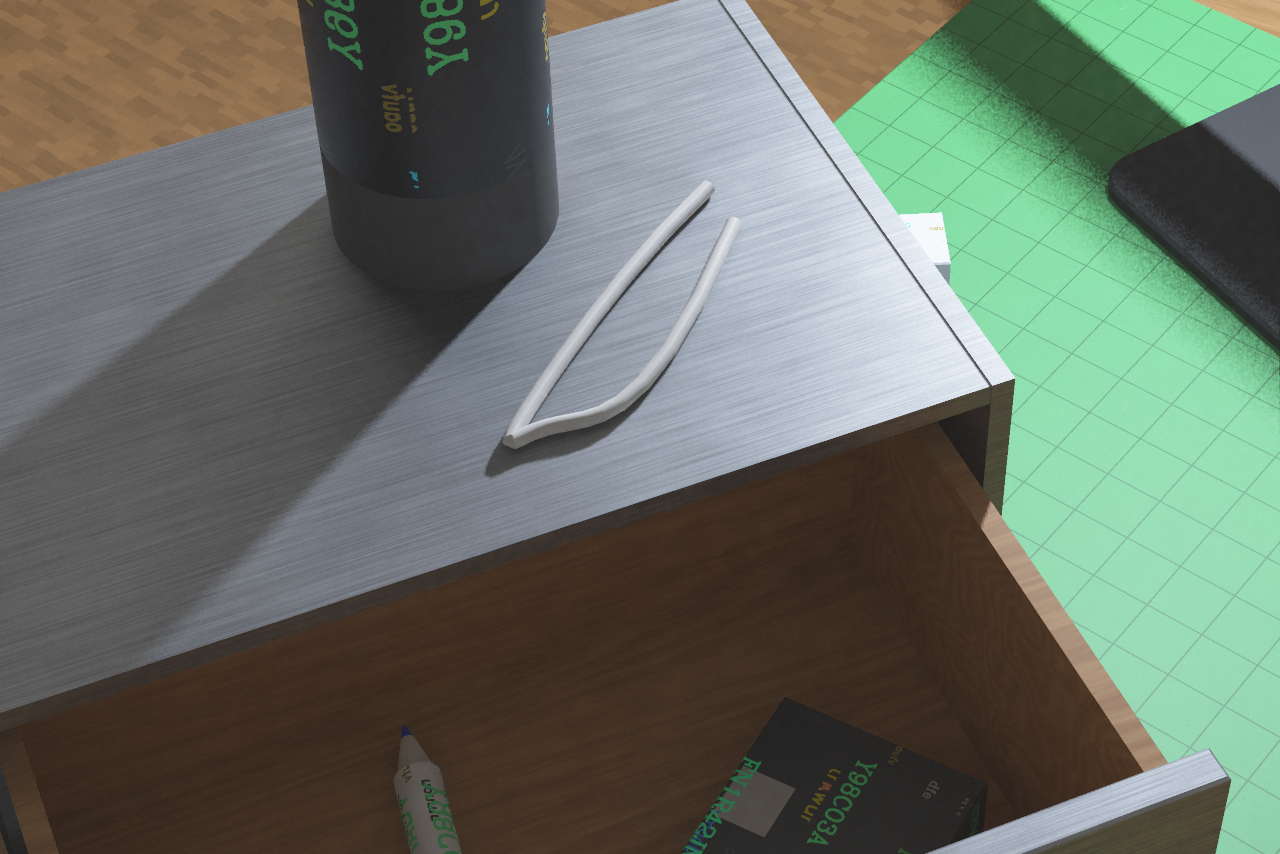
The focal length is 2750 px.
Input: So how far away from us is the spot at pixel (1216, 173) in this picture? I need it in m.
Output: 1.54 m
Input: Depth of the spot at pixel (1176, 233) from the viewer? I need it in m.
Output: 1.51 m
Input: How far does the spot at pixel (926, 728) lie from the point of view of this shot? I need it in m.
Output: 0.94 m
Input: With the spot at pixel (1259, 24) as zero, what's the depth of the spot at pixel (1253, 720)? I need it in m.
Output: -0.74 m
